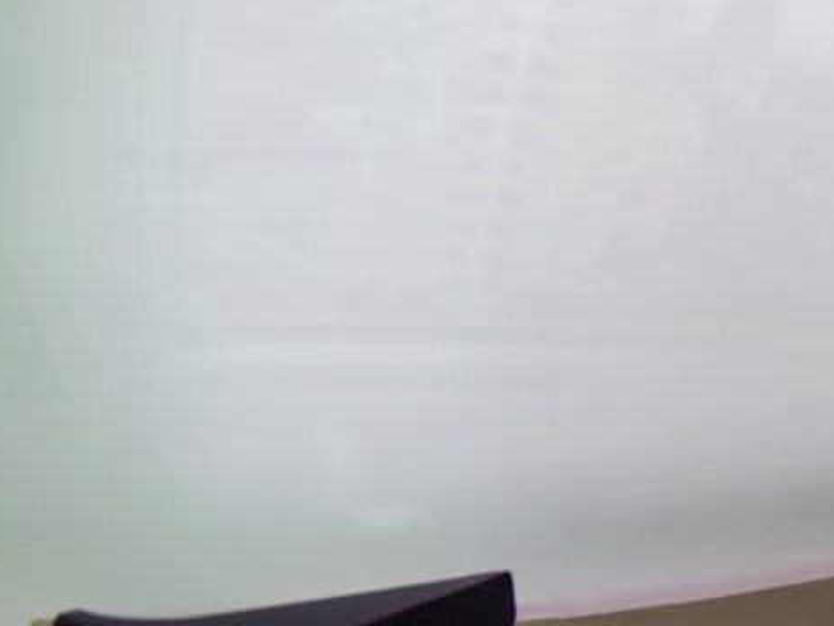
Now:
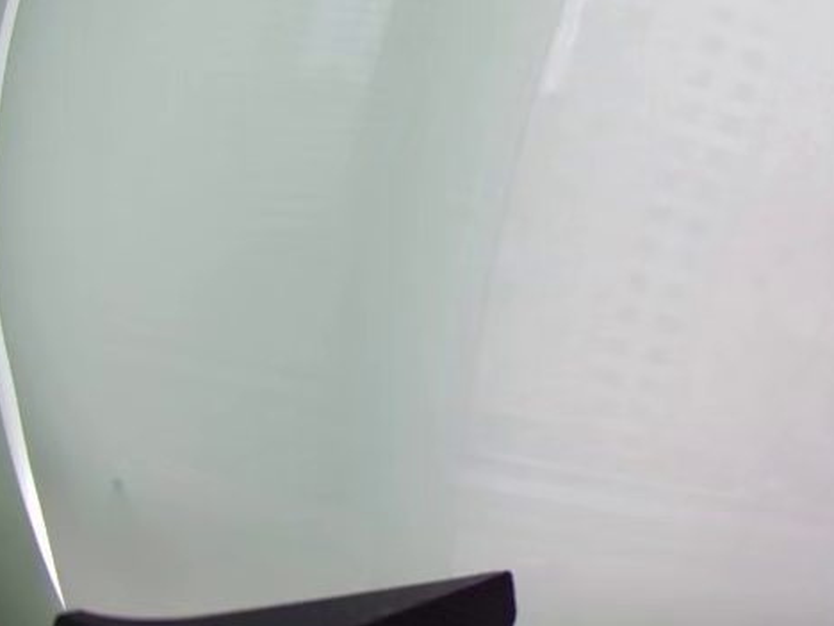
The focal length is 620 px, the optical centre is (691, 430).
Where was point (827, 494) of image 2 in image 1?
[650, 309]
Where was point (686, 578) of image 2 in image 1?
[466, 450]
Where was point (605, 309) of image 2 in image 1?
[270, 67]
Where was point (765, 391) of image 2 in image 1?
[533, 157]
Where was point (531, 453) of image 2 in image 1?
[212, 308]
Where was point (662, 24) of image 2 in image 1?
out of view
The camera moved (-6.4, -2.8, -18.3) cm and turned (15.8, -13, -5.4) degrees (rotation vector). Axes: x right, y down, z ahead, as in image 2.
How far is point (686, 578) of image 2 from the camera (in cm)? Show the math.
Match in image 1: (466, 450)
Lens distortion: too large to triangulate
Estimated depth ≈ 61.0 cm
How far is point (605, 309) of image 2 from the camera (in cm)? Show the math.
Match in image 1: (270, 67)
Lens distortion: too large to triangulate
Estimated depth ≈ 46.6 cm
